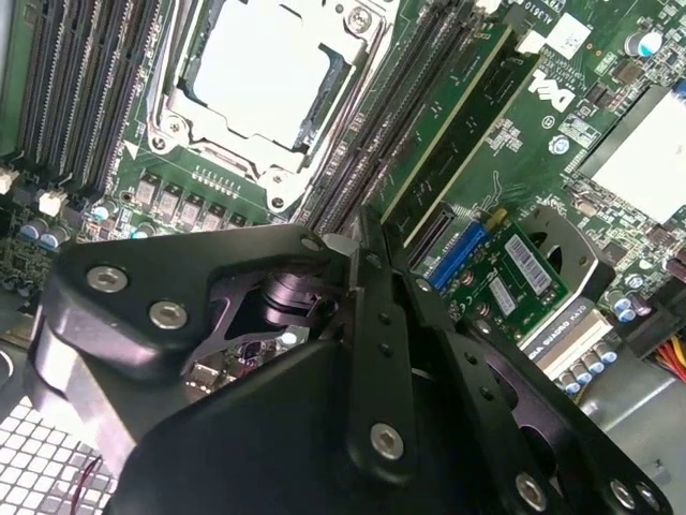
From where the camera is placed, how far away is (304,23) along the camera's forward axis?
0.497 feet

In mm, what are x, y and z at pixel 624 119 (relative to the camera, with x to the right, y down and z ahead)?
(115, -55, 171)

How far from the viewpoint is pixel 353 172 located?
18.5cm

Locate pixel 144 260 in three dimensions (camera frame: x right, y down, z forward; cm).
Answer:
(-3.8, 0.1, 8.1)

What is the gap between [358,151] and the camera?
181 millimetres

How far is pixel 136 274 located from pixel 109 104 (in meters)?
0.13

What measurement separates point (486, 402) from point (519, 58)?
4.70 inches

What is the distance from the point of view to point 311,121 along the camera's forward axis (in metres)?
0.17

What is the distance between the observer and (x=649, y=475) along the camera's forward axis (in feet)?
0.67

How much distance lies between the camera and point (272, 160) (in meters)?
0.18

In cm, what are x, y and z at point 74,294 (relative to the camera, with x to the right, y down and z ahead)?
(-4.2, 0.6, 6.7)

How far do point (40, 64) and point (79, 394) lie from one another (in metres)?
0.15

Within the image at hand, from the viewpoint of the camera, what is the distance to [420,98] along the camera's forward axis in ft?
0.55

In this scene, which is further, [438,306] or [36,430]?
[36,430]

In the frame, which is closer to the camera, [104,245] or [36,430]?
[104,245]

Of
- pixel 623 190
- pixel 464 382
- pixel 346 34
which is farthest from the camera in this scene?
pixel 623 190

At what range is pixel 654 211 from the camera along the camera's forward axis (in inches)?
7.21

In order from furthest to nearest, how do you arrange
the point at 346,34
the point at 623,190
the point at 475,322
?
the point at 623,190 → the point at 346,34 → the point at 475,322

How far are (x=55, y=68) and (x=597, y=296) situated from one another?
215mm

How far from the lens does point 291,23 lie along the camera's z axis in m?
0.15

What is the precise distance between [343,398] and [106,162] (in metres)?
0.16

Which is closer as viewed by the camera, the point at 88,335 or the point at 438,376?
the point at 88,335

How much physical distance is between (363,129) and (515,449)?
0.13 metres
